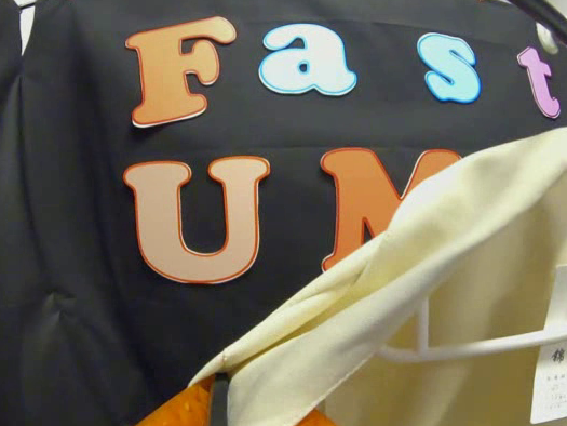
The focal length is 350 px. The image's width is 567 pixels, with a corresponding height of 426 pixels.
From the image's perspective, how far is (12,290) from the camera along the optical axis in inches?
23.44

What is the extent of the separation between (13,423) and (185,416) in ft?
2.56

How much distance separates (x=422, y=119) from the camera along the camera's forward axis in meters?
0.83

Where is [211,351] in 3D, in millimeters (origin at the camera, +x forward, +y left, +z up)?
(802, 174, -403)

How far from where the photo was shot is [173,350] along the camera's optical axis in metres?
0.81

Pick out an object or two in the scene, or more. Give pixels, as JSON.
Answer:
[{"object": "garment", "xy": [491, 364]}]

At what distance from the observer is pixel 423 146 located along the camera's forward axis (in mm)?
823

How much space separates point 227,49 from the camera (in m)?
0.83

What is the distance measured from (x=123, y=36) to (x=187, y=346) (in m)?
1.02

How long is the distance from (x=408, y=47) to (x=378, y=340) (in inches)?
39.58

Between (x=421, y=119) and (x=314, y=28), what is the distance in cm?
40.6

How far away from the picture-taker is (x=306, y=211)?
798 mm

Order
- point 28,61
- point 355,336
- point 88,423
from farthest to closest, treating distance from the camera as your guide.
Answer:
1. point 28,61
2. point 88,423
3. point 355,336

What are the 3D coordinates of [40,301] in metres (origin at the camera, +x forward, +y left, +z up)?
(0.673, 0.590, -0.251)

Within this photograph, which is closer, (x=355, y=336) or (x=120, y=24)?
(x=355, y=336)

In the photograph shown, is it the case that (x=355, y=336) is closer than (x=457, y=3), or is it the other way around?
(x=355, y=336)

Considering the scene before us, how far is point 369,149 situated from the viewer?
0.81 metres

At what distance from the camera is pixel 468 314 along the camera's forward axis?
153 mm
